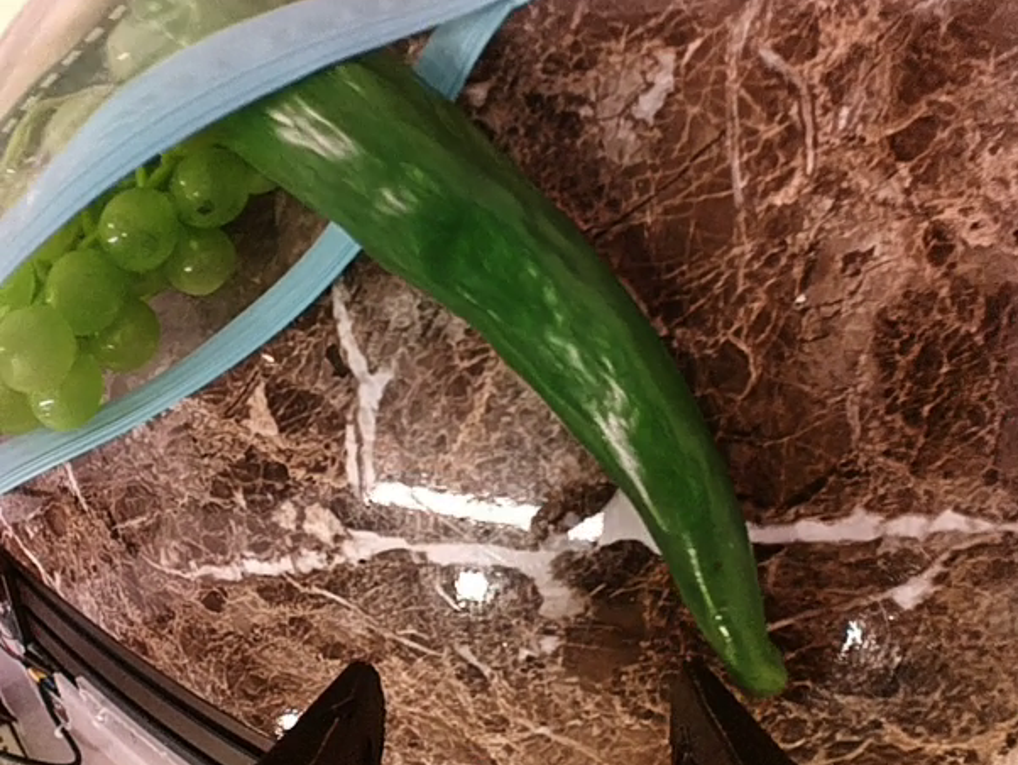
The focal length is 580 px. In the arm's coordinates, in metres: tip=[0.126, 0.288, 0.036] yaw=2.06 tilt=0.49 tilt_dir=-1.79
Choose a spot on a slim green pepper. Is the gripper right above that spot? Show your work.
Slim green pepper: at (359, 139)
Where the gripper would land: (576, 620)
Offset right in the image ≈ -0.019 m
Offset up in the image ≈ 0.090 m
Image right, in the arm's axes = (cos(yaw), sin(yaw)) = (cos(2.06), sin(2.06)) = (-0.470, 0.883)
Image up, in the arm's axes = (-sin(yaw), cos(yaw)) = (-0.883, -0.470)
Move = offset right × image right + offset up × image up = -0.019 × (-0.470, 0.883) + 0.090 × (-0.883, -0.470) = (-0.071, -0.059) m
New position = tip + move = (0.126, 0.288) + (-0.071, -0.059) = (0.055, 0.229) m
Distance to move = √((-0.071)² + (-0.059)²) = 0.092 m
Lined up (within 0.02 m)? 0.092 ≥ 0.02, so no
